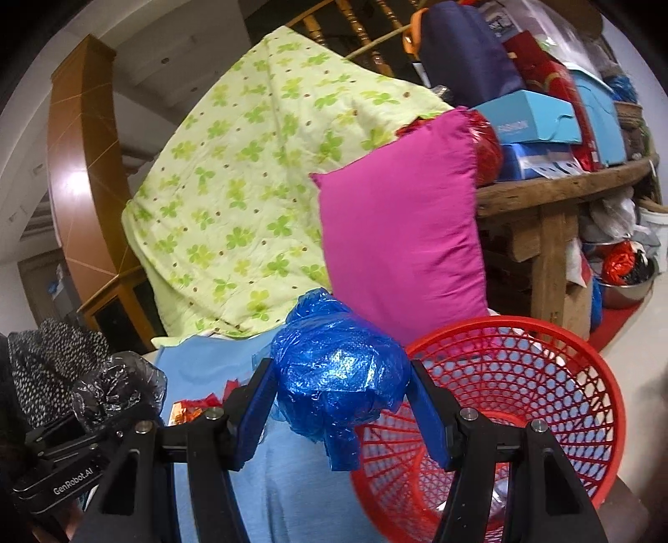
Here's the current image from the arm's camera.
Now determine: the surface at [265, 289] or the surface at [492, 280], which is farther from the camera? the surface at [265, 289]
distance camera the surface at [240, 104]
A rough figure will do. around 89cm
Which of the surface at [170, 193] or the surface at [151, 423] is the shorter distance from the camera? the surface at [151, 423]
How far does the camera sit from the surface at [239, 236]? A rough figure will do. around 103cm
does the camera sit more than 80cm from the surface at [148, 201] yes
